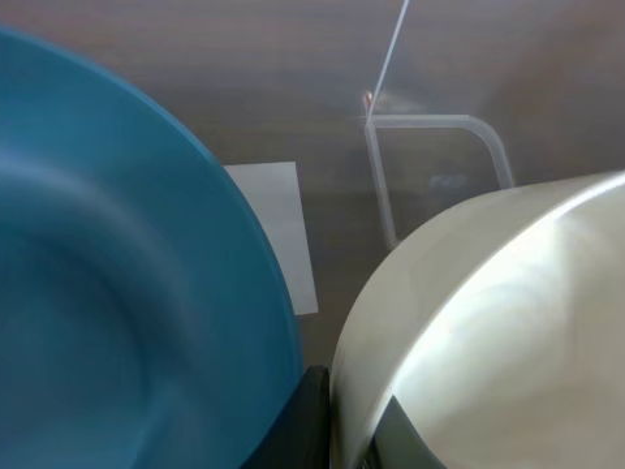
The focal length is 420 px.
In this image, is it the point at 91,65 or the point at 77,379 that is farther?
the point at 77,379

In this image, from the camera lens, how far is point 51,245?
0.150 meters

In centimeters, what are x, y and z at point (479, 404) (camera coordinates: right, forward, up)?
(4.9, 12.0, -5.0)

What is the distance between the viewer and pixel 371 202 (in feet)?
0.679

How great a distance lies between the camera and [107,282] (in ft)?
0.497

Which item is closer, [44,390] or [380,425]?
[380,425]

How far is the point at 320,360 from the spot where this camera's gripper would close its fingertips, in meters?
0.087

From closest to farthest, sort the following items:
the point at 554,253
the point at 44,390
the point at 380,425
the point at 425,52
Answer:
1. the point at 380,425
2. the point at 554,253
3. the point at 44,390
4. the point at 425,52

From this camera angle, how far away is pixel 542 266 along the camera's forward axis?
0.380 feet

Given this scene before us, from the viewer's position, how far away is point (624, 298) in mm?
110

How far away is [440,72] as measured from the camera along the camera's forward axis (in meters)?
0.245

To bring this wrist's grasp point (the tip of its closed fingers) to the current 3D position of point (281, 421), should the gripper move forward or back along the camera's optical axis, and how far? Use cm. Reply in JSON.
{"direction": "back", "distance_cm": 2.7}

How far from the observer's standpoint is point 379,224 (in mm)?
204

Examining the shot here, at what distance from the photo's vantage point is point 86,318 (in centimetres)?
15.0

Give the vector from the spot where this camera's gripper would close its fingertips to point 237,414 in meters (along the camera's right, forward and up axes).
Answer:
(-0.028, 0.030, -0.019)

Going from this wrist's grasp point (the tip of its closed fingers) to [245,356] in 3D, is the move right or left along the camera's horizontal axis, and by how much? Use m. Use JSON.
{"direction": "left", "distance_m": 0.026}

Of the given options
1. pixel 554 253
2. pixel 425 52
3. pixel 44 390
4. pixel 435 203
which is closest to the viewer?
pixel 554 253

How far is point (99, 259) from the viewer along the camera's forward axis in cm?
15.1

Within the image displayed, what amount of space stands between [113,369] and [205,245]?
55mm

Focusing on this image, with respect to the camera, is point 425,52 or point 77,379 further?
point 425,52

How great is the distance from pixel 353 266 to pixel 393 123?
0.083m

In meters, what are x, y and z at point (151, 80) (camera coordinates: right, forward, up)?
(-0.076, 0.209, 0.074)

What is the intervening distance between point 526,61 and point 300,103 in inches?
6.17

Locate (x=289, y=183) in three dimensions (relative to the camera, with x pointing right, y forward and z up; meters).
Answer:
(-0.010, 0.201, 0.024)

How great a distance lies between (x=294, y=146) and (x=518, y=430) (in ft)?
0.498

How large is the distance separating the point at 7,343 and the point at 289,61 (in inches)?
6.91
